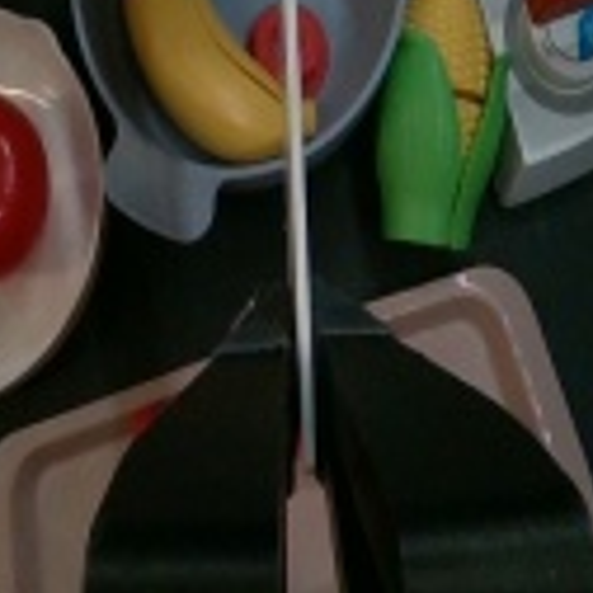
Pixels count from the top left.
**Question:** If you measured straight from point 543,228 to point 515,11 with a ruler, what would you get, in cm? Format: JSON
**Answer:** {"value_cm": 6.6}

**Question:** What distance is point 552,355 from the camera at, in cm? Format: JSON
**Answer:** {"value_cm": 29.8}

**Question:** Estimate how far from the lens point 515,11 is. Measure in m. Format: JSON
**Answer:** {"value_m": 0.287}

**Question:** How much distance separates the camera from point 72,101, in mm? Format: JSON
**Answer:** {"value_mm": 296}

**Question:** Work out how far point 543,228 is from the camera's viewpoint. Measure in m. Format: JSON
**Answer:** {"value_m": 0.305}

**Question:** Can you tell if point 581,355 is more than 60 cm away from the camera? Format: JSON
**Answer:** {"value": false}

